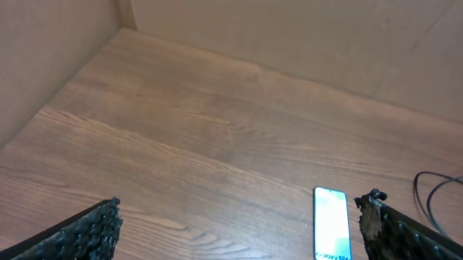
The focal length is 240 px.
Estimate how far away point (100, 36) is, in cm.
73.4
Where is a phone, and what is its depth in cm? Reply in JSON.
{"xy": [331, 237], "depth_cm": 49.5}
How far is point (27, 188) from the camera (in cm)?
48.8
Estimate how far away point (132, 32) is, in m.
0.79
